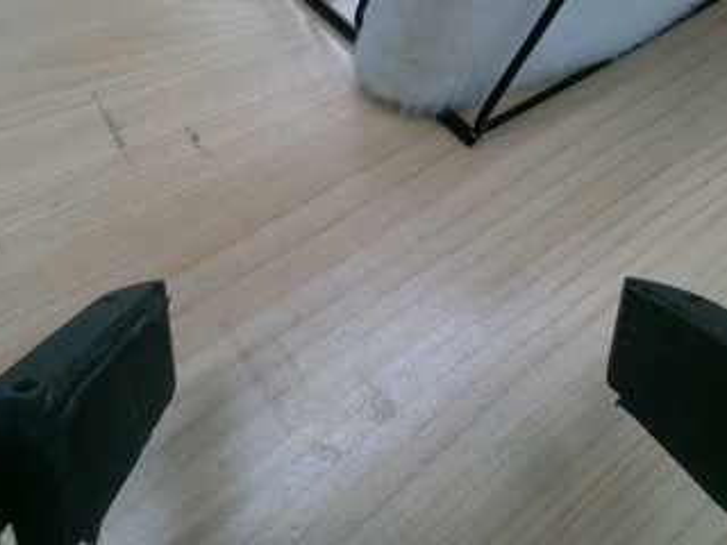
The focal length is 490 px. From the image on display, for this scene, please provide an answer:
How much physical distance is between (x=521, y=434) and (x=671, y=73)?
149 millimetres

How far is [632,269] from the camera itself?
141mm

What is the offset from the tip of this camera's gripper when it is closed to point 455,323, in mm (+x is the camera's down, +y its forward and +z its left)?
(6, 15, -20)

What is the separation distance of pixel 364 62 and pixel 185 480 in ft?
0.434

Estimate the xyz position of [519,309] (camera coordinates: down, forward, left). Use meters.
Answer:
(0.010, 0.132, -0.041)

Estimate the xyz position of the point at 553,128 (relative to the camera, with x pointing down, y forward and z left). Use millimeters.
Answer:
(-48, 166, -62)

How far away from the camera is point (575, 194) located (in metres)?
0.153

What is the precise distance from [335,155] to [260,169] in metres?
0.024

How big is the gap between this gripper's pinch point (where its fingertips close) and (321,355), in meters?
0.021

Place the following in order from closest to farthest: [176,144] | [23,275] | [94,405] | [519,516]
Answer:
[94,405] → [519,516] → [23,275] → [176,144]

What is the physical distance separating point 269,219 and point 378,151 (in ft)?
0.138

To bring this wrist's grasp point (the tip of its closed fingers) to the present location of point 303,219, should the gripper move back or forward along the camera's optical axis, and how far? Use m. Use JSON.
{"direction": "forward", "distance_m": 0.028}

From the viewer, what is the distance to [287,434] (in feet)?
0.368

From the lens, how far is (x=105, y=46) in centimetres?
17.4

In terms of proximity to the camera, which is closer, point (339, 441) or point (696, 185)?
point (339, 441)

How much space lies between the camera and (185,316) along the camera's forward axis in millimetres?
125

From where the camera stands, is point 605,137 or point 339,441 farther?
point 605,137

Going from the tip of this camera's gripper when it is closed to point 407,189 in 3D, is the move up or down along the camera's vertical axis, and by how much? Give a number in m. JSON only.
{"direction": "up", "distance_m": 0.033}

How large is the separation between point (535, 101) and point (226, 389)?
0.136 meters

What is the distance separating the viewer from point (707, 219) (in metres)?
0.151

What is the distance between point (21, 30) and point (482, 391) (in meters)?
0.204

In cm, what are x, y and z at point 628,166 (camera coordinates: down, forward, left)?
(-3.3, 15.9, -8.3)

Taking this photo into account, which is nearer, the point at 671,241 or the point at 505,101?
the point at 671,241

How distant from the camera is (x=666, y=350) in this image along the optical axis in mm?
82

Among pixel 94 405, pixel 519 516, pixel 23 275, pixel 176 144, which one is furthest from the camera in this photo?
pixel 176 144

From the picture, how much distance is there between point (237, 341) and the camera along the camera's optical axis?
12.2 cm

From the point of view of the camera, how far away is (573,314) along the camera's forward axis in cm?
13.2
